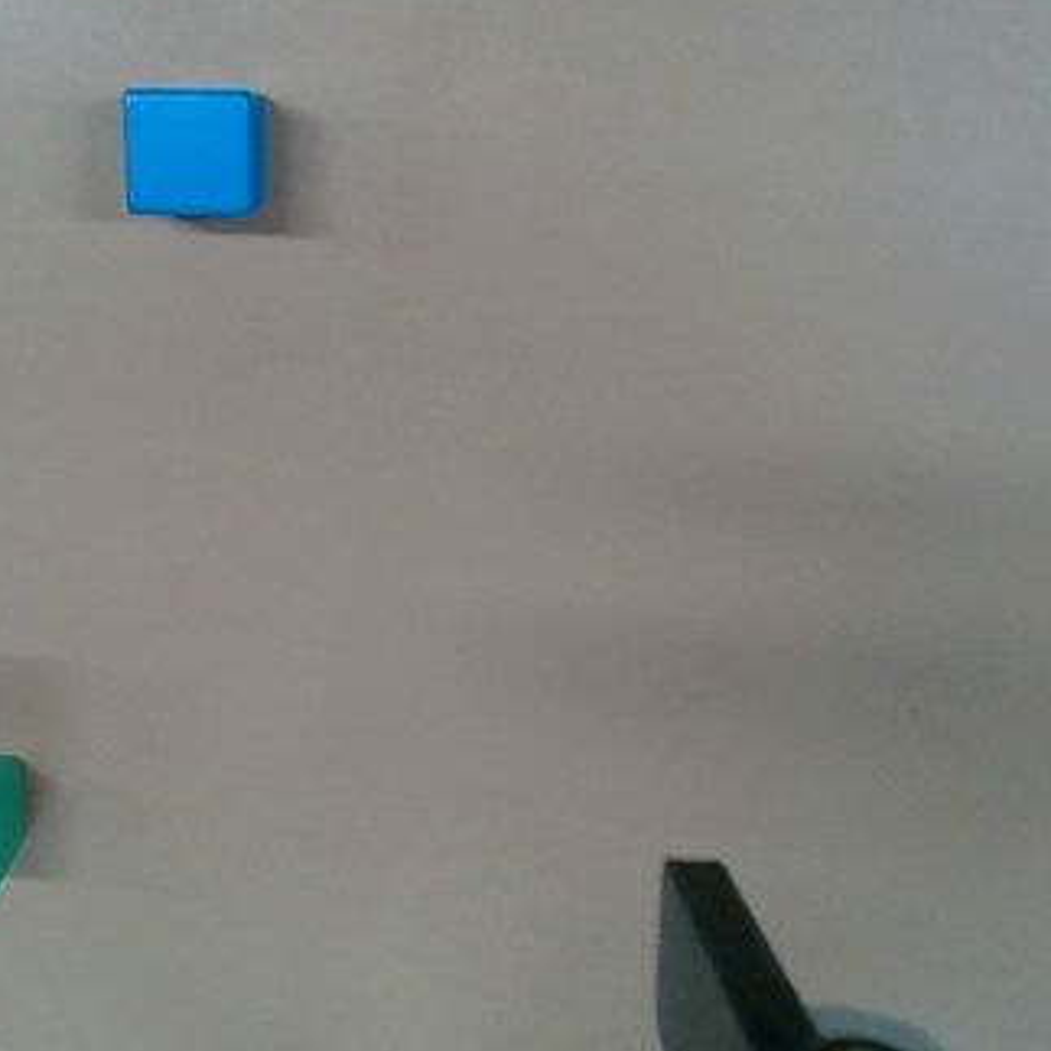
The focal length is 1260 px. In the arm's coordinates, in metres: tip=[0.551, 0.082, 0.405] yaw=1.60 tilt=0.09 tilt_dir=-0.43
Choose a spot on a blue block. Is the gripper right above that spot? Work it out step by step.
Blue block: at (193, 141)
Spot straight below the gripper: (390, 382)
Error right in the picture ~ -0.076 m
Error up in the picture ~ 0.105 m
Picture right, in the arm's axes = (cos(yaw), sin(yaw)) = (cos(1.60), sin(1.60)) = (-0.029, 1.000)
Picture up, in the arm's axes = (-sin(yaw), cos(yaw)) = (-1.000, -0.029)
Move = error right * picture right + error up * picture up = -0.076 * (-0.029, 1.000) + 0.105 * (-1.000, -0.029) = (-0.103, -0.079) m
Goal = tip + move = (0.551, 0.082) + (-0.103, -0.079) = (0.448, 0.003) m
Distance to move = sqrt((-0.103)**2 + (-0.079)**2) = 0.130 m
Lined up (within 0.02 m)? 0.130 >= 0.02, so no
